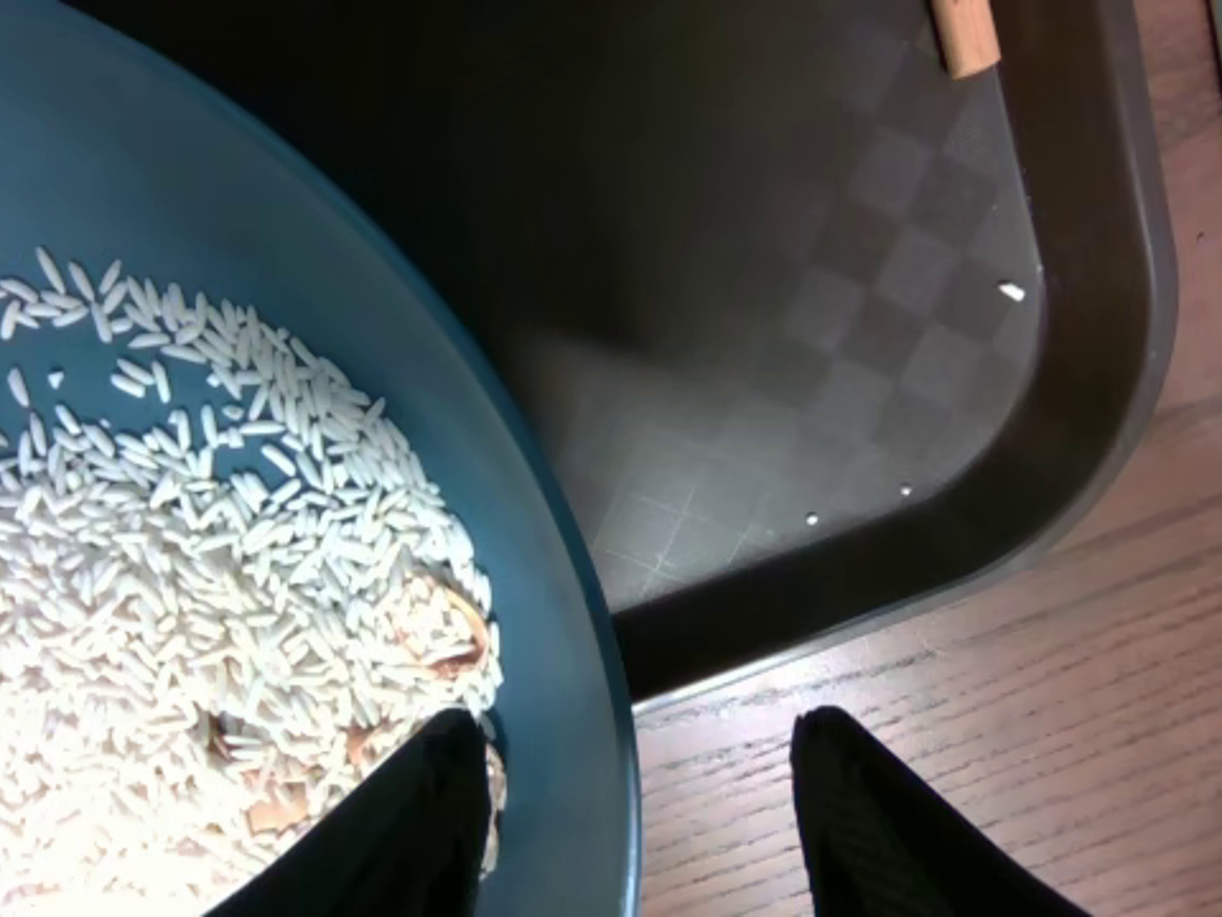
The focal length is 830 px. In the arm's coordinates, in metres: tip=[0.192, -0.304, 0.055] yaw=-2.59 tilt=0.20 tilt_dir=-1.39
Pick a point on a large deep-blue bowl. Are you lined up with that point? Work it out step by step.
Large deep-blue bowl: pixel (11, 136)
Where the gripper would land: (603, 553)
Error right in the picture ~ -0.082 m
Error up in the picture ~ 0.071 m
Picture right, in the arm's axes = (cos(yaw), sin(yaw)) = (cos(-2.59), sin(-2.59)) = (-0.852, -0.524)
Picture up, in the arm's axes = (-sin(yaw), cos(yaw)) = (0.524, -0.852)
Move = error right * picture right + error up * picture up = -0.082 * (-0.852, -0.524) + 0.071 * (0.524, -0.852) = (0.107, -0.018) m
Target = tip + move = (0.192, -0.304) + (0.107, -0.018) = (0.299, -0.322) m
Length of the move = sqrt(0.107**2 + (-0.018)**2) = 0.109 m
Lined up (within 0.02 m)? 0.109 >= 0.02, so no
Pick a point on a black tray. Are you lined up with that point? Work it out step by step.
Black tray: pixel (703, 194)
Where the gripper would land: (603, 553)
Error right in the picture ~ 0.017 m
Error up in the picture ~ 0.064 m
Picture right, in the arm's axes = (cos(yaw), sin(yaw)) = (cos(-2.59), sin(-2.59)) = (-0.852, -0.524)
Picture up, in the arm's axes = (-sin(yaw), cos(yaw)) = (0.524, -0.852)
Move = error right * picture right + error up * picture up = 0.017 * (-0.852, -0.524) + 0.064 * (0.524, -0.852) = (0.019, -0.063) m
Target = tip + move = (0.192, -0.304) + (0.019, -0.063) = (0.211, -0.367) m
Length of the move = sqrt(0.019**2 + (-0.063)**2) = 0.066 m
Lined up (within 0.02 m)? 0.066 >= 0.02, so no
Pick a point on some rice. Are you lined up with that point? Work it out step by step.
Rice: pixel (159, 638)
Where the gripper would land: (603, 553)
Error right in the picture ~ -0.073 m
Error up in the picture ~ -0.006 m
Picture right, in the arm's axes = (cos(yaw), sin(yaw)) = (cos(-2.59), sin(-2.59)) = (-0.852, -0.524)
Picture up, in the arm's axes = (-sin(yaw), cos(yaw)) = (0.524, -0.852)
Move = error right * picture right + error up * picture up = -0.073 * (-0.852, -0.524) + (-0.006) * (0.524, -0.852) = (0.059, 0.043) m
Target = tip + move = (0.192, -0.304) + (0.059, 0.043) = (0.251, -0.261) m
Length of the move = sqrt(0.059**2 + 0.043**2) = 0.073 m
Lined up (within 0.02 m)? 0.073 >= 0.02, so no
